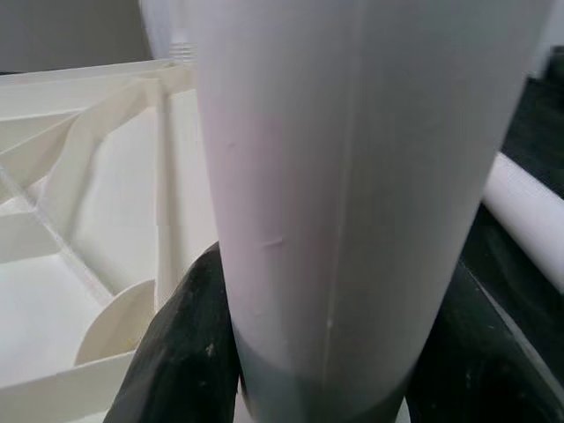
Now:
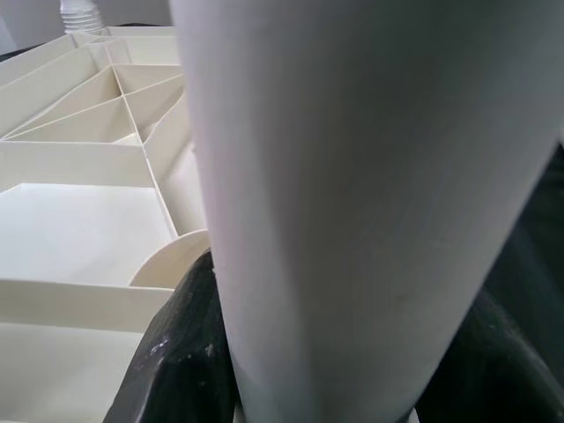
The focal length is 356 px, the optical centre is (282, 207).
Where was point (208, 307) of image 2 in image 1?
on the gripper
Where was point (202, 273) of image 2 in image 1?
on the gripper
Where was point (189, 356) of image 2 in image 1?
on the gripper
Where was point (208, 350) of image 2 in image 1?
on the gripper
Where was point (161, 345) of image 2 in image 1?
on the gripper
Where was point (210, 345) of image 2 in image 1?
on the gripper
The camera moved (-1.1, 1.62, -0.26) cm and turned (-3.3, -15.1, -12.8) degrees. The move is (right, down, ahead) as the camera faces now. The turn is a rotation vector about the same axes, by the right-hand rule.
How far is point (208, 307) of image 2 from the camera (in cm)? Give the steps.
In image 1: it moves with the camera, so can't triangulate
Estimated depth ≈ 6.1 cm
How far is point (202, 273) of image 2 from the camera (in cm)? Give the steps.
In image 1: it moves with the camera, so can't triangulate
Estimated depth ≈ 6.8 cm
